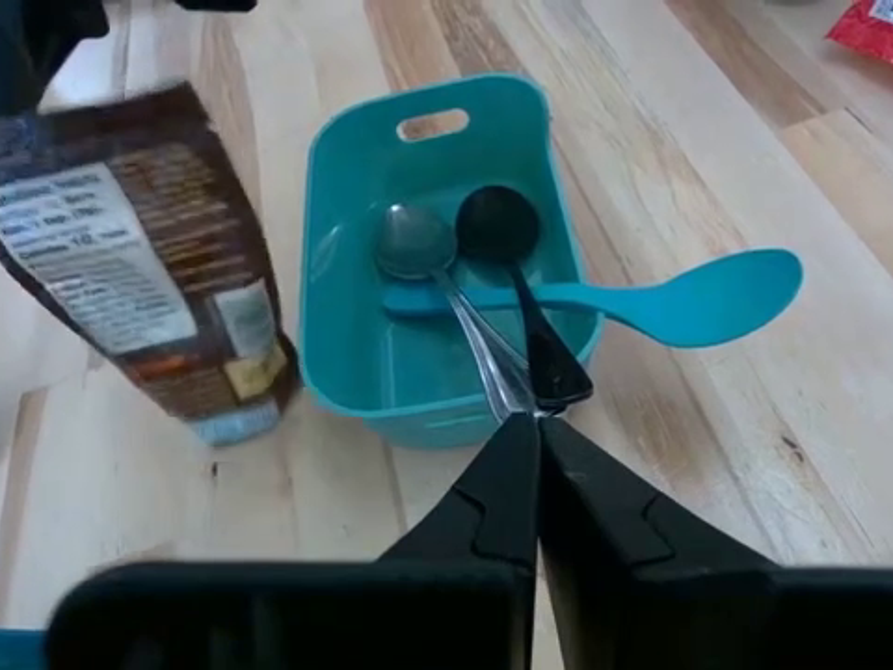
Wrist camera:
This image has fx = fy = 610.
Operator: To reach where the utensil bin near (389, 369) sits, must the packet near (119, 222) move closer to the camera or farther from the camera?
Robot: farther
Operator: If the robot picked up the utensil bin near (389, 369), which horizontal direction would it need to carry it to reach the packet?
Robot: left
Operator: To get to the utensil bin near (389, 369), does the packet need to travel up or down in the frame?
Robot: down
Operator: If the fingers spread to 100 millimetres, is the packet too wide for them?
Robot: no
